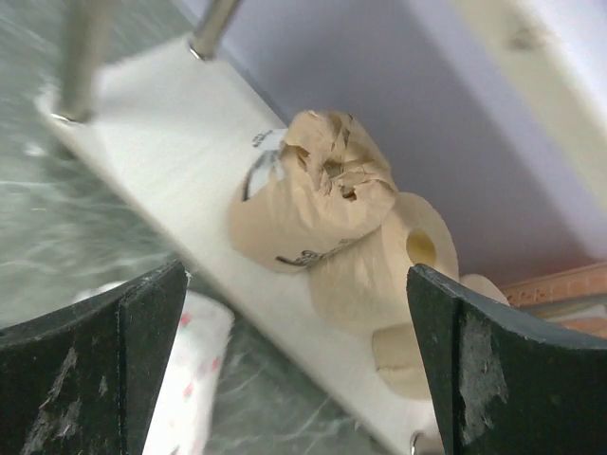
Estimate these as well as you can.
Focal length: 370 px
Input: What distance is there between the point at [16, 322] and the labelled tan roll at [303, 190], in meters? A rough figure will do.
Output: 0.25 meters
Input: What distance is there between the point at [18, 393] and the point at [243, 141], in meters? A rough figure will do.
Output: 0.36 meters
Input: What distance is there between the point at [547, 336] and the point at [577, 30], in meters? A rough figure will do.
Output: 0.12 meters
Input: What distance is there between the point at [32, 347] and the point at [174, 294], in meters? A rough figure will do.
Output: 0.07 meters
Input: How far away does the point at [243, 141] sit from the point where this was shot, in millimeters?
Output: 397 millimeters
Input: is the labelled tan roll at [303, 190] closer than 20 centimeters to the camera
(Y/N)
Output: N
